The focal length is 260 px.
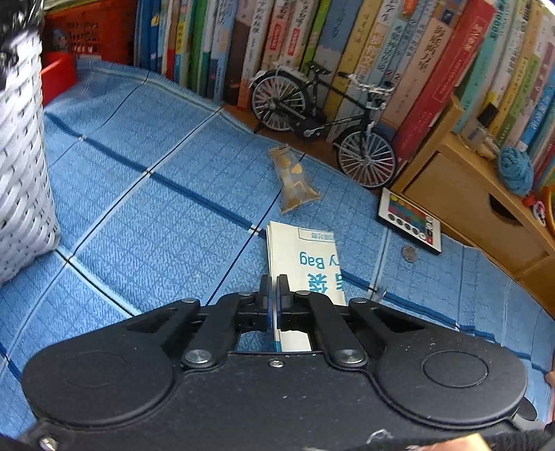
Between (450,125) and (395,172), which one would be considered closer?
(450,125)

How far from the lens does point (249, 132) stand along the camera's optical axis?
0.902 feet

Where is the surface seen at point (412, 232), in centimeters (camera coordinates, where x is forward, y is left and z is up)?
(23.9, -14.0, -1.4)

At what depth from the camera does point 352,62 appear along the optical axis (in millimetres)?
224

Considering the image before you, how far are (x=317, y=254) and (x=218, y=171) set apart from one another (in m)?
0.12

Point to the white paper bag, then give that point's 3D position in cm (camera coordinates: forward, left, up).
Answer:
(305,263), at (19.3, -2.2, -3.3)

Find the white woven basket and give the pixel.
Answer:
[20, 180]

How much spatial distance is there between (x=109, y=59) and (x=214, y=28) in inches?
6.06

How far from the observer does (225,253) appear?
19.2 centimetres

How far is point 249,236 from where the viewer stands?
0.20 metres

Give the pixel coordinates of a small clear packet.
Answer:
(295,180)

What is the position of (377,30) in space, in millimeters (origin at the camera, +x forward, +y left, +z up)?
(185, -97, 181)

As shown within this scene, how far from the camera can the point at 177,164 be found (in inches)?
8.96

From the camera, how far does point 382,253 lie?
0.23 meters

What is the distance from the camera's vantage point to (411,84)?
20.2 centimetres

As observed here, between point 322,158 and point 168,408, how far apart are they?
0.27 meters

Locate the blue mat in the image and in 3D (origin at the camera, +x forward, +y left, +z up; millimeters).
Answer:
(156, 222), at (192, 96, -2)

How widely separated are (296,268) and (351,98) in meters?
0.17

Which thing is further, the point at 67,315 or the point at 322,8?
the point at 322,8

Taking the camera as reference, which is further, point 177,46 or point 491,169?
point 177,46

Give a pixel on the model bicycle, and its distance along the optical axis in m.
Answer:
(322,117), 0.256 m

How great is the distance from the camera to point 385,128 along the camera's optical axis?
0.24 meters
